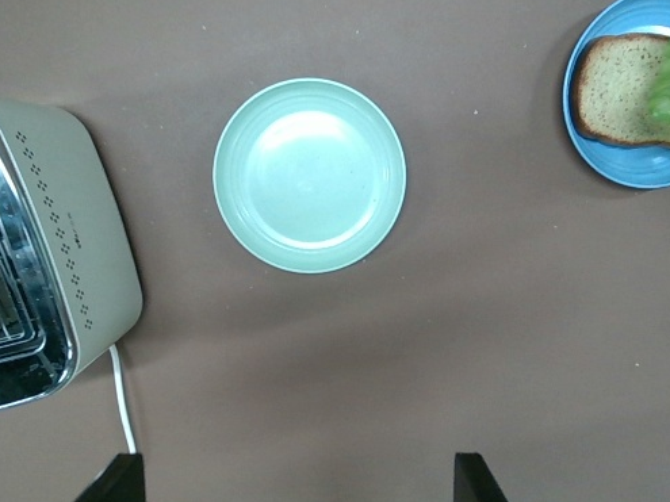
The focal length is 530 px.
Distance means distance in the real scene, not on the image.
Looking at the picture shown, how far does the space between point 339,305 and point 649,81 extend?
393 millimetres

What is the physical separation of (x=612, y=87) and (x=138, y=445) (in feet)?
2.152

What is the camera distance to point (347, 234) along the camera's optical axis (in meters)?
0.569

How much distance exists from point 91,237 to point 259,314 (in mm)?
198

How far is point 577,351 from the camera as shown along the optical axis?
0.605 meters

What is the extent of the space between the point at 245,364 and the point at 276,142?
252mm

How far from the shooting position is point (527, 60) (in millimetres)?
549

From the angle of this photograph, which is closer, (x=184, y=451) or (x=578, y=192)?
(x=578, y=192)

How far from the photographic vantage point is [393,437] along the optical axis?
620mm

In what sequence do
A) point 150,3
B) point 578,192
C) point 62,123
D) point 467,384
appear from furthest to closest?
point 467,384 → point 578,192 → point 150,3 → point 62,123

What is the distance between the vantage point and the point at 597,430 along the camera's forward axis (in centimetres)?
62.3

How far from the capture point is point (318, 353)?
1.969 feet

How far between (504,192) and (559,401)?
259 mm

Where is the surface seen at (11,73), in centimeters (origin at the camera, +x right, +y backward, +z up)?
(-33.2, -53.9, 18.2)

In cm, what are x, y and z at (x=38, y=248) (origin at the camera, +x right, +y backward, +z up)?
(-22.4, -39.5, 0.2)

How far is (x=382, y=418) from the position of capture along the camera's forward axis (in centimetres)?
61.6

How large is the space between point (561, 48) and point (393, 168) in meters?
0.215

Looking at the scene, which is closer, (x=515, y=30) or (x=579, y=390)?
(x=515, y=30)

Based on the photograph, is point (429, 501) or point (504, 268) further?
point (429, 501)

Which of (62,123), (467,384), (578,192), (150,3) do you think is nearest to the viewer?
(62,123)

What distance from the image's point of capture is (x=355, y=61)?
0.545 meters

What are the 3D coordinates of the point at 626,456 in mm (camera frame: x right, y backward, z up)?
(356, -630, -252)

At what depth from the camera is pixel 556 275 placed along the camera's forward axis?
1.932 ft
